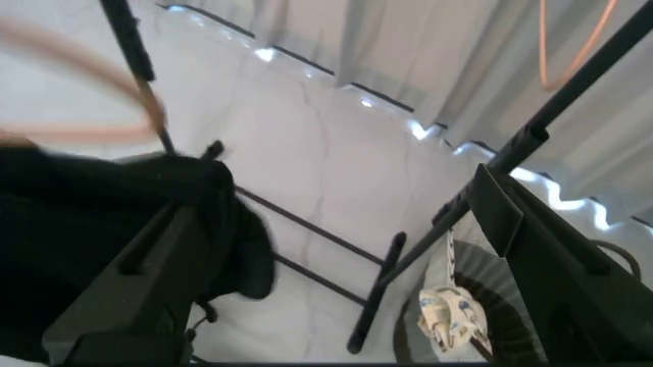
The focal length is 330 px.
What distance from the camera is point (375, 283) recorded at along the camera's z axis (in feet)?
3.316

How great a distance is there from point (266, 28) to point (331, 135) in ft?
1.875

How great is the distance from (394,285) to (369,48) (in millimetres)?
915

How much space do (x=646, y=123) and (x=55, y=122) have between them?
1958 millimetres

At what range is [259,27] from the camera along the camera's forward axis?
1.449 meters

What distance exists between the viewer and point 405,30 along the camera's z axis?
123.0 cm

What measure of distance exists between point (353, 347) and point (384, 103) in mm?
973

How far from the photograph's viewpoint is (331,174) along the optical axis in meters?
1.220

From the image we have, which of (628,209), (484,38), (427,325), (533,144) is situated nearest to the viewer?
(533,144)

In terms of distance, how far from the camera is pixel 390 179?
4.086ft

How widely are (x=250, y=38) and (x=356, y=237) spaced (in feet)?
3.444

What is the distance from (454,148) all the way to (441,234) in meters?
0.800

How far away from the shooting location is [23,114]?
3.835ft

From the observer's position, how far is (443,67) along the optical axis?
1.249 meters

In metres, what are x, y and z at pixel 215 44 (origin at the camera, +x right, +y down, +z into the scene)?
(-0.492, -0.636, 1.499)

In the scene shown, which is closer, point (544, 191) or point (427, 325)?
point (427, 325)

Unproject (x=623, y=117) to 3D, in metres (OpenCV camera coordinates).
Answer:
(0.955, -0.211, 1.039)

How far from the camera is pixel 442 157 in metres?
1.336

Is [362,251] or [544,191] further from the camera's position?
[544,191]

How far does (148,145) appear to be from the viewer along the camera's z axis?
117.7 cm

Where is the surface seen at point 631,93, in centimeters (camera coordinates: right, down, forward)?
(92.6, -27.3, 98.4)

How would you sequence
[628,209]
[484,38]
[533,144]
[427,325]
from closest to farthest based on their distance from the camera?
1. [533,144]
2. [427,325]
3. [484,38]
4. [628,209]

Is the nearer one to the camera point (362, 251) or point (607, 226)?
point (362, 251)
